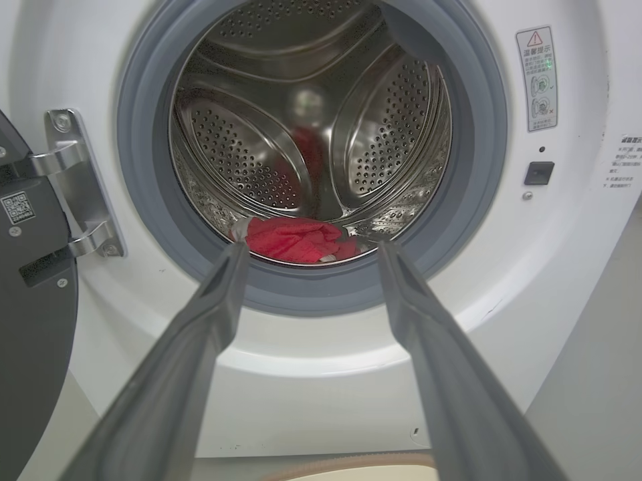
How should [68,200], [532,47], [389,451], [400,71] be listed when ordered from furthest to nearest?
[400,71] > [389,451] > [68,200] > [532,47]

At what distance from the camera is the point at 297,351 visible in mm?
416

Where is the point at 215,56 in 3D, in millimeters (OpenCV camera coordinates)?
(-190, -332, 577)

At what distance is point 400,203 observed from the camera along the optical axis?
2.251 ft

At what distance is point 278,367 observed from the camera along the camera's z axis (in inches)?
16.26

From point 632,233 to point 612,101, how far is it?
119.8 cm

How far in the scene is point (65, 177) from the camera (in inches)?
11.27

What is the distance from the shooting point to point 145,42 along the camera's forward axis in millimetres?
239

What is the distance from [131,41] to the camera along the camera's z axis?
23.9 centimetres

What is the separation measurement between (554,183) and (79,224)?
0.453m

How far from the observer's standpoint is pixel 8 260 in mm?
237

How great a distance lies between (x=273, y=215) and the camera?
753 mm

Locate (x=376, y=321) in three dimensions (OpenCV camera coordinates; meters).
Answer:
(0.066, 0.097, 0.396)

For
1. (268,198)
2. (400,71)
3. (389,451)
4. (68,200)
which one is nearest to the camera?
(68,200)

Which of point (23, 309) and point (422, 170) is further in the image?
point (422, 170)

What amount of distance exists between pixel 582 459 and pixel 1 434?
772 mm

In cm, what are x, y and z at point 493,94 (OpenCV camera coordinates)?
(14.1, -12.0, 26.4)

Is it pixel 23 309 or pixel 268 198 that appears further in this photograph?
pixel 268 198

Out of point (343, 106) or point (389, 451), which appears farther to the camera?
point (343, 106)

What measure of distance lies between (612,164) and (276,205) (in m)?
0.591

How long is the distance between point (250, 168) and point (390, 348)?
477 mm

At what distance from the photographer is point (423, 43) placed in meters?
0.277

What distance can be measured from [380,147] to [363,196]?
4.51 inches
